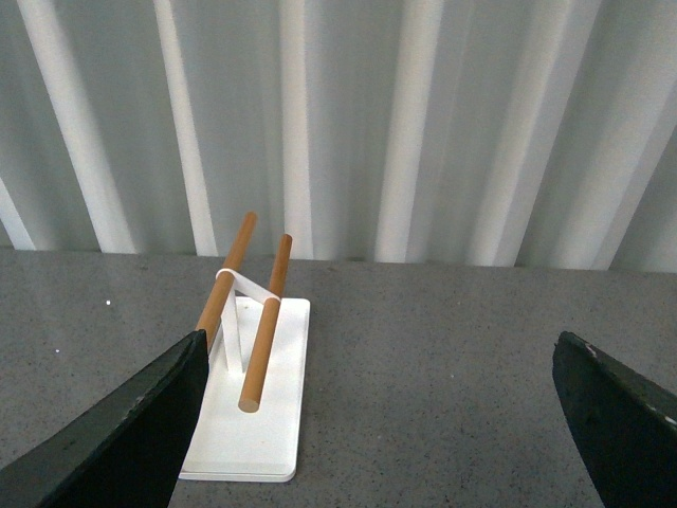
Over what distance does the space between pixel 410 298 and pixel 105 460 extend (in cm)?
55.9

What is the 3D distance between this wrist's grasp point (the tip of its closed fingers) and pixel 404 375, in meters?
0.394

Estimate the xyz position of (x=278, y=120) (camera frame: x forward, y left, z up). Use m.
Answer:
(0.592, 0.083, 0.197)

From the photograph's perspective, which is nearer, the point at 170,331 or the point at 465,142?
the point at 170,331

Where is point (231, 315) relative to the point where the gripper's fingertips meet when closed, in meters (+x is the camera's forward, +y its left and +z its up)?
(0.314, 0.114, -0.033)

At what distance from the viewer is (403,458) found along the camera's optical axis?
38.7 centimetres

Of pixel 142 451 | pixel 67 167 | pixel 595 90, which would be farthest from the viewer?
pixel 67 167

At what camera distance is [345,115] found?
0.577 meters

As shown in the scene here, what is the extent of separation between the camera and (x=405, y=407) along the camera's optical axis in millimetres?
436

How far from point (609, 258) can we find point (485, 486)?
1.682 ft

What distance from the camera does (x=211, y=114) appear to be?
21.99 inches

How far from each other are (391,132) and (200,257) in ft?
1.156

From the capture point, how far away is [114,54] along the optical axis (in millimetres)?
546

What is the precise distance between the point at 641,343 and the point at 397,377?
0.335m

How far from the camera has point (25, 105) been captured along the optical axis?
1.912 ft

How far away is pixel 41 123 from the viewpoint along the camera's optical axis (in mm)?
599

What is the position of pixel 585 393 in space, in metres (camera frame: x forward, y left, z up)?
(0.089, -0.052, -0.028)

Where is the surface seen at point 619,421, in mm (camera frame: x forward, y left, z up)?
(79, -53, -31)

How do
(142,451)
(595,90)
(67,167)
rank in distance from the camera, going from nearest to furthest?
1. (142,451)
2. (595,90)
3. (67,167)

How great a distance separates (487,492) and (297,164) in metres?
0.448

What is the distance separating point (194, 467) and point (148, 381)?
346 millimetres

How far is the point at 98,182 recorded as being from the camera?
0.604 m

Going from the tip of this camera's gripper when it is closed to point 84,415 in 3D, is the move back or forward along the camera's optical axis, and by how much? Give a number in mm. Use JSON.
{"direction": "back", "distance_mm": 33}

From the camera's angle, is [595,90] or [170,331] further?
[595,90]

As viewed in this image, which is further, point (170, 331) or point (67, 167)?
point (67, 167)

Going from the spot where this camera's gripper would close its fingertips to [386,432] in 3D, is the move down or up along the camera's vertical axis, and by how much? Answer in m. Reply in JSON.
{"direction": "down", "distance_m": 0.146}

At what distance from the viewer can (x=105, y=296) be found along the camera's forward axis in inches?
22.66
